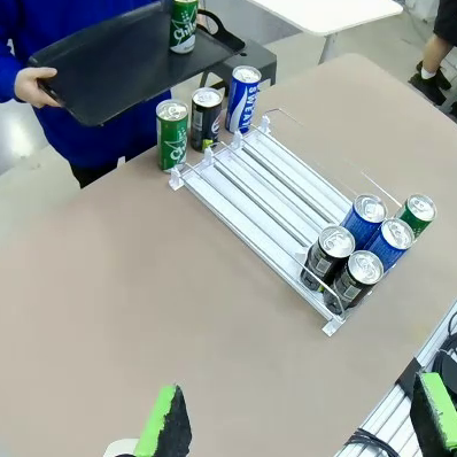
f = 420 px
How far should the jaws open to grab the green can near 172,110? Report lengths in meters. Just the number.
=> 0.048
